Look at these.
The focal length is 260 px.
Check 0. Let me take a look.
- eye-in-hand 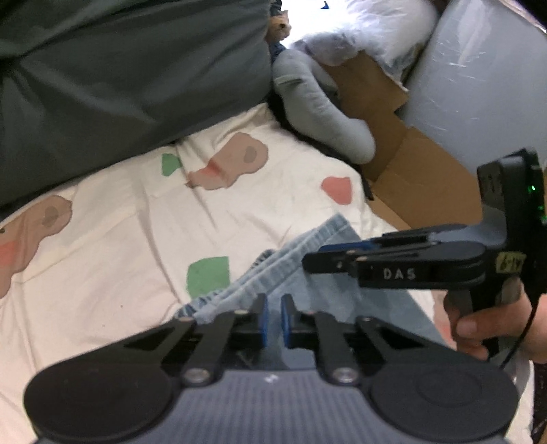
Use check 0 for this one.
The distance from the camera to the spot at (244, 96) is 37.5 centimeters.
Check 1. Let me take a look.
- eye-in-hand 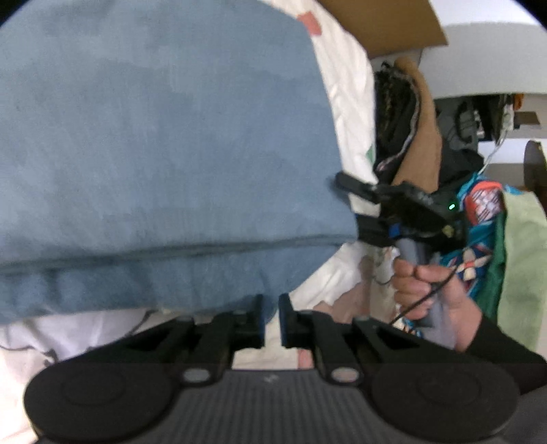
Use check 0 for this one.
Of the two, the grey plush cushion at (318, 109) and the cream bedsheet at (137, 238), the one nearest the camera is the cream bedsheet.
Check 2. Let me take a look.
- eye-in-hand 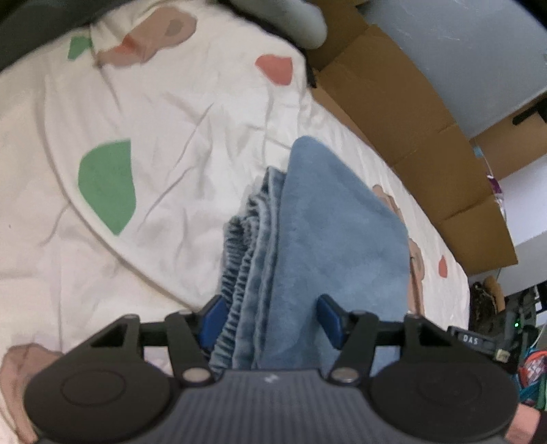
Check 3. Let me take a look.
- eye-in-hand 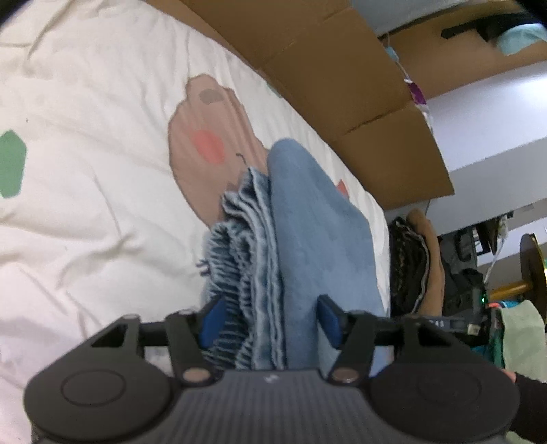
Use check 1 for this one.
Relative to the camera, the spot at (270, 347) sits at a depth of 20.2 centimeters.
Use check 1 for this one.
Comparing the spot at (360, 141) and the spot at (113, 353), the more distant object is the spot at (360, 141).
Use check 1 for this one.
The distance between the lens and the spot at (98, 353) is 6.1 centimeters.
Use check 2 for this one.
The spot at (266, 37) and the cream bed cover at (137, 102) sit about 21.8 centimeters from each other.
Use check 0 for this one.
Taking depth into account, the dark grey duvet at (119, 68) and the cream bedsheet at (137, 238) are 21.3 centimeters apart.
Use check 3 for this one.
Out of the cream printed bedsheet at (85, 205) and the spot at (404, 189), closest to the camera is the cream printed bedsheet at (85, 205).
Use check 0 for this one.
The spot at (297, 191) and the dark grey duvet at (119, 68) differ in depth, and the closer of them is the dark grey duvet at (119, 68).
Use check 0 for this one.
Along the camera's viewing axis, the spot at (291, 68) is 38.7 centimeters out.
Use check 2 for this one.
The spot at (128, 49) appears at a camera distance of 18.9 centimeters.
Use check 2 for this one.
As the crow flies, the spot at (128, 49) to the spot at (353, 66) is 47.2 centimeters.
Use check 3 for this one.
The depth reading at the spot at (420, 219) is 48.4 centimeters.
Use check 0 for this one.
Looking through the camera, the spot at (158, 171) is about 31.2 centimeters away.
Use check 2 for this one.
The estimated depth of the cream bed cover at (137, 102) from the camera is 18.3 centimeters.
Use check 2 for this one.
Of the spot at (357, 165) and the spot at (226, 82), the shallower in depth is the spot at (226, 82).
